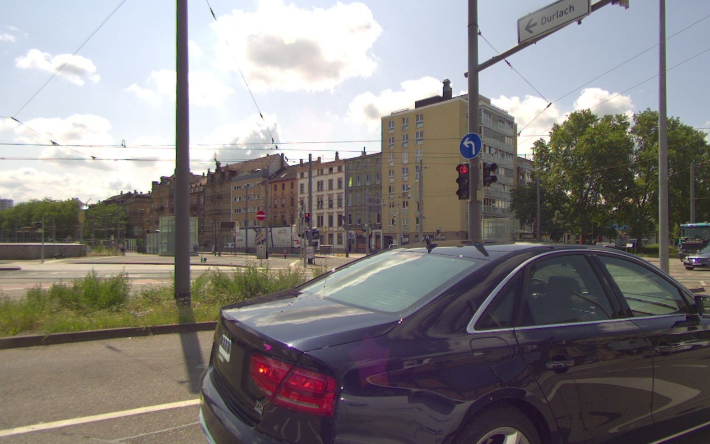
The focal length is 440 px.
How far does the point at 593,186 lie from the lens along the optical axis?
214 feet

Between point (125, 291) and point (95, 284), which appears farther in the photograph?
point (125, 291)

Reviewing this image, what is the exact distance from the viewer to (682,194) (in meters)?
58.6

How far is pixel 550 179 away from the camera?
63.5 metres

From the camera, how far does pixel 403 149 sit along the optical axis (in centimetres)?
7521

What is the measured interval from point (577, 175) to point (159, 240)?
180ft

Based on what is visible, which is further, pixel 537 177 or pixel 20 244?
pixel 537 177

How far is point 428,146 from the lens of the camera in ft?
235

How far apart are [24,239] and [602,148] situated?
212 feet

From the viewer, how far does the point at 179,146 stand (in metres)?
8.73

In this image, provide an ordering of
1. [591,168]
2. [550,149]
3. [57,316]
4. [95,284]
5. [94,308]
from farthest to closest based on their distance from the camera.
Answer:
[550,149] → [591,168] → [95,284] → [94,308] → [57,316]

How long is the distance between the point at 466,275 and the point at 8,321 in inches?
279

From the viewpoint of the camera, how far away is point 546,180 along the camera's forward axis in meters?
64.5

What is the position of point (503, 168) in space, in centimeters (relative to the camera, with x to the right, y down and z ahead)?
(2536, -879, 7591)

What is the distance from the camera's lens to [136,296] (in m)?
9.06

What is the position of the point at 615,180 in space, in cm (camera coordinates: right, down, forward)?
(3525, -534, 6015)

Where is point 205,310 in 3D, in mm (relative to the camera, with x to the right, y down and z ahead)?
(-2451, 1393, 7259)

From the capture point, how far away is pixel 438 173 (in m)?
69.9

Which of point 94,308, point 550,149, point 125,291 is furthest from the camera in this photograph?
point 550,149

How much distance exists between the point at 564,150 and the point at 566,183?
565 centimetres

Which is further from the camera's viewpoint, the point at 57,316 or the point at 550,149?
the point at 550,149

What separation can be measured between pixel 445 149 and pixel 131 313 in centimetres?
6598

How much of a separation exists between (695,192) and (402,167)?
41.9 metres
